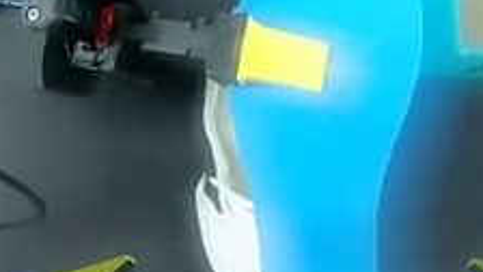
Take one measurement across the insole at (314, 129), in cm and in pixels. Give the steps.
Real size ≈ 7.3 cm
Edge pixels: (235, 121), (395, 139)
Size in the image = √((395 − 235)² + (139 − 121)²) = 161 px
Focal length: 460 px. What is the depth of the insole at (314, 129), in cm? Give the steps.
Depth = focal length × real size ÷ size in the image = 460 × 7.3 ÷ 161 = 20.9 cm
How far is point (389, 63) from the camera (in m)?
0.207
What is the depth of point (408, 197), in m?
0.544
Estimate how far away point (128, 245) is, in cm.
51.5
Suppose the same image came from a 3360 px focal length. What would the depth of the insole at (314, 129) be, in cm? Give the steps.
Depth = focal length × real size ÷ size in the image = 3360 × 7.3 ÷ 161 = 152.3 cm
